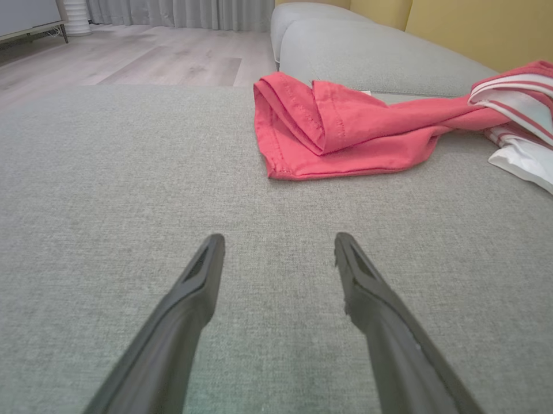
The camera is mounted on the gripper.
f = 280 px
Q: For this image, determine the depth of the point at x=84, y=175. Report lengths in centimetres.
A: 20.2 centimeters
Q: what depth is the point at x=155, y=333 at
Report lengths in centimetres.
A: 6.5 centimeters
Q: From this vantage point, how far off is the point at x=15, y=384? Report lengths in centimetres.
A: 10.3 centimeters
Q: Which one is less deep in the scene, the point at x=305, y=32 or the point at x=257, y=326?
A: the point at x=257, y=326
Q: Could you check which is nearer to the camera, the point at x=499, y=64 or the point at x=533, y=210?
A: the point at x=533, y=210
Q: Measure the straight-line distance from the point at x=84, y=175 to the point at x=533, y=210. Report lengths in centimetres.
A: 32.0 centimeters
